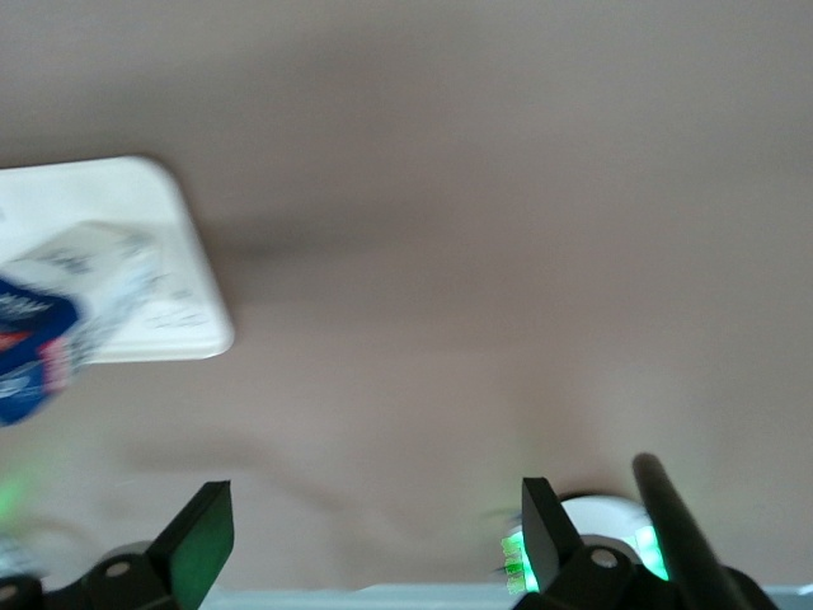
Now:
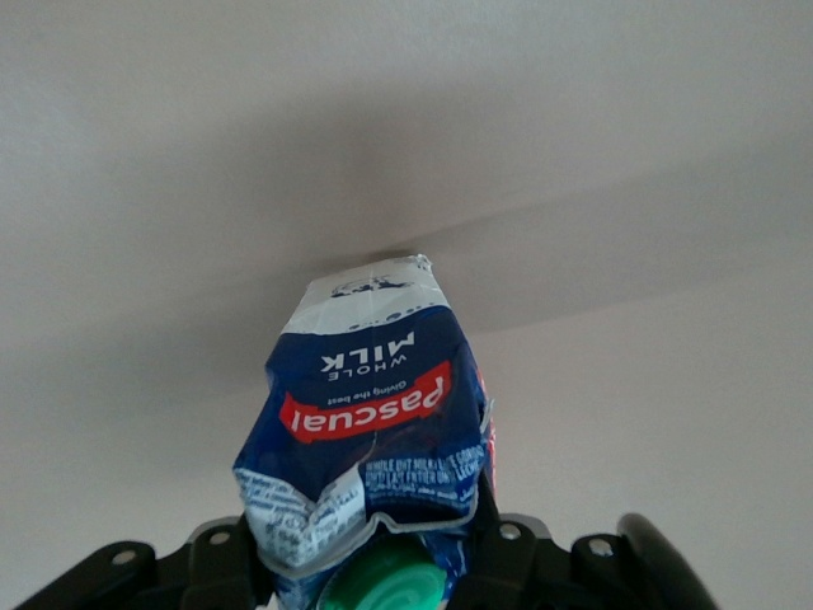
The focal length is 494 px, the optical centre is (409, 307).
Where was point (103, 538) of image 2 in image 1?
[342, 353]
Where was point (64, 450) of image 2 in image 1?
[342, 265]
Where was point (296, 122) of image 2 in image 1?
out of view
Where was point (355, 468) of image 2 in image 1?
out of view
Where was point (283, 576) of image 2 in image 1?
on the gripper
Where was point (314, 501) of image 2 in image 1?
moved
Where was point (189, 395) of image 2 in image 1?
[477, 223]
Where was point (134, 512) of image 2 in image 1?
[380, 331]
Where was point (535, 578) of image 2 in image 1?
on the gripper
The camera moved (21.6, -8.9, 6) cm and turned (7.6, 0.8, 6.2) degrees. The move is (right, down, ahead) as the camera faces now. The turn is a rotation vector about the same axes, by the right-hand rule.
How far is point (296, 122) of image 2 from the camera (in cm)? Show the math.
In image 1: out of view, so can't triangulate
Depth by eye ≈ 28.3 cm
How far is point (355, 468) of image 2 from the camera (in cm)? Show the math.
In image 1: out of view, so can't triangulate
Depth by eye ≈ 11.4 cm
